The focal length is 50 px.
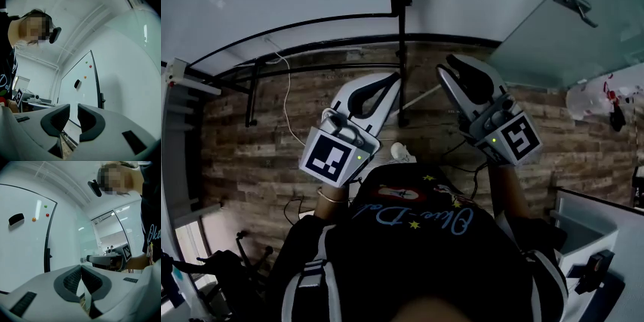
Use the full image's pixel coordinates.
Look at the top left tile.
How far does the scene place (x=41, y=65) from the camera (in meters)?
1.991

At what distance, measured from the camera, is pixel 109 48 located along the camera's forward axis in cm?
77.9

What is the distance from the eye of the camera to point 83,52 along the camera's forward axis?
150.5 cm

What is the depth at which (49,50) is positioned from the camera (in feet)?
6.498

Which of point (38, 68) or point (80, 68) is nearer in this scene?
point (80, 68)

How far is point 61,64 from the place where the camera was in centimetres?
272.3

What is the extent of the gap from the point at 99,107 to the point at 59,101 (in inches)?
38.05

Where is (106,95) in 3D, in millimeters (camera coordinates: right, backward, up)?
(368, -626, -204)

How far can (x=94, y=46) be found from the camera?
1.142 m

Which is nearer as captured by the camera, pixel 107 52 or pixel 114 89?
pixel 114 89

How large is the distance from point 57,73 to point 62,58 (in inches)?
36.37

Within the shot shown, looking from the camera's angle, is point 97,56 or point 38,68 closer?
point 97,56

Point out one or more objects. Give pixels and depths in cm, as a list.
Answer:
- whiteboard (79, 97): 50.2 cm

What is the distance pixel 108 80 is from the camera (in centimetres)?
67.5

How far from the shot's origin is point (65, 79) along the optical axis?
1051 millimetres

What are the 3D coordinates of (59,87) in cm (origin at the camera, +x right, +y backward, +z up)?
(-109.4, -233.8, -36.1)

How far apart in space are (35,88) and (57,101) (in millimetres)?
1164

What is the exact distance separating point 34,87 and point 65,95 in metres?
1.889
